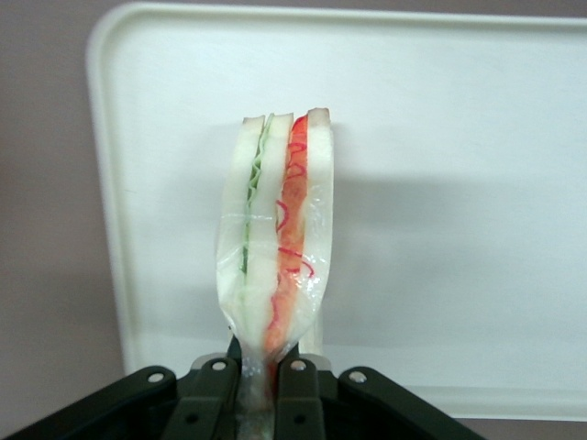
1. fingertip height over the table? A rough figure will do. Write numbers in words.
Eighty millimetres.
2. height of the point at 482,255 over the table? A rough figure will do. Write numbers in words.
Zero millimetres.
